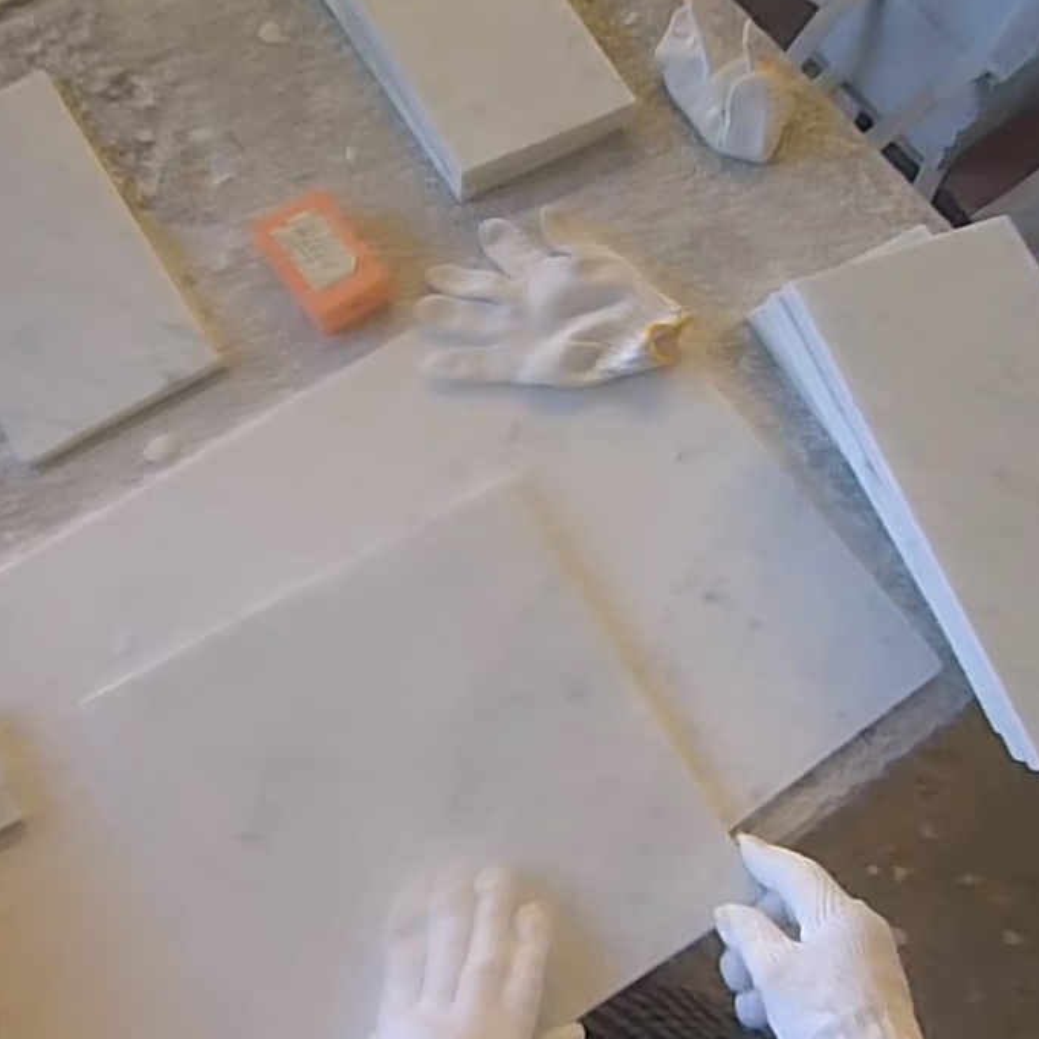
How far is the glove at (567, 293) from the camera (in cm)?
65.1
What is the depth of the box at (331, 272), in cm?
65.1
